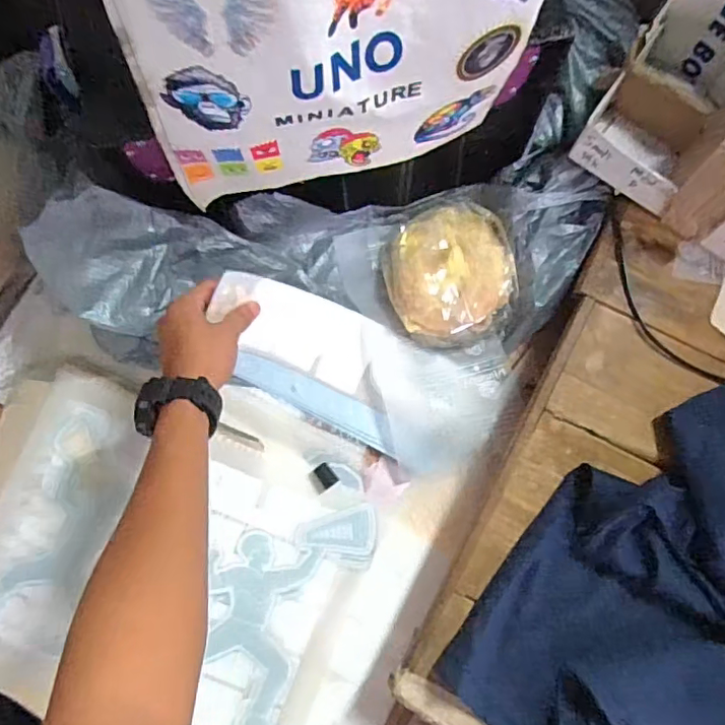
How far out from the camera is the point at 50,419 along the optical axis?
1.941 feet

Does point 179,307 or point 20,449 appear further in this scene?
point 20,449

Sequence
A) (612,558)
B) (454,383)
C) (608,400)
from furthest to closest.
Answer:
1. (454,383)
2. (608,400)
3. (612,558)

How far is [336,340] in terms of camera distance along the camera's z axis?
0.62 metres

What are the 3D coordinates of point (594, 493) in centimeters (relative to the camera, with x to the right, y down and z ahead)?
(20.5, 11.6, 50.5)

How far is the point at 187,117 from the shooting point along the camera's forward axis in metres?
0.41

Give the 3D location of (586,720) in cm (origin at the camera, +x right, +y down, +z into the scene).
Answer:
(18.7, 29.9, 47.9)

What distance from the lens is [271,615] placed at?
0.58 meters

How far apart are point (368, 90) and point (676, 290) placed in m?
0.36

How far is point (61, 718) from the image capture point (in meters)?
0.26

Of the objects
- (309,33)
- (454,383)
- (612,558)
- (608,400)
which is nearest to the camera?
(309,33)

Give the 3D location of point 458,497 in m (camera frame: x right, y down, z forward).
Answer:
(0.100, 0.140, 0.594)

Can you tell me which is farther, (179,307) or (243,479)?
(243,479)

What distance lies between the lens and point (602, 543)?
49.2cm

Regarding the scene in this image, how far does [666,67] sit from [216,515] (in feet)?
2.23

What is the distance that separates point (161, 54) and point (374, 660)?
21.76 inches

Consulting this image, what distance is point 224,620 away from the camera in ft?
1.86

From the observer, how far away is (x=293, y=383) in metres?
0.62

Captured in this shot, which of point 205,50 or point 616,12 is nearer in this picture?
point 205,50

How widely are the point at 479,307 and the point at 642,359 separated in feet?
0.53

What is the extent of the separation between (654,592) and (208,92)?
52.3cm

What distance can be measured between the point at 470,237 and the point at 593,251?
12.4cm

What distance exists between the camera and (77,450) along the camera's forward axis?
1.930 ft
